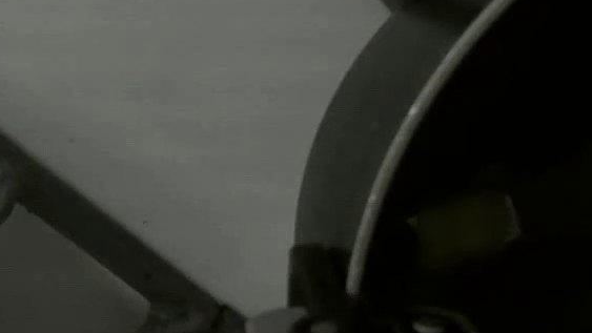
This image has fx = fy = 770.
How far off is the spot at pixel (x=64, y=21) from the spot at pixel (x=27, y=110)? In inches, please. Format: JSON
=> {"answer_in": 1.5}
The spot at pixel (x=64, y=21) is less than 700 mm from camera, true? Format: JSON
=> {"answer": true}
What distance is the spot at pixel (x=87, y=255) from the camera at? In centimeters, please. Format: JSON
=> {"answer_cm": 31.8}
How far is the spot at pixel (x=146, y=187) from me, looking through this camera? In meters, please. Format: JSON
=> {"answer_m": 0.313}
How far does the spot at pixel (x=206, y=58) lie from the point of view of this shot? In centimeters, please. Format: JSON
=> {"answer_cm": 30.1}
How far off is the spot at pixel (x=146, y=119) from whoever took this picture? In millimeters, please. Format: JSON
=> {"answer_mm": 303}
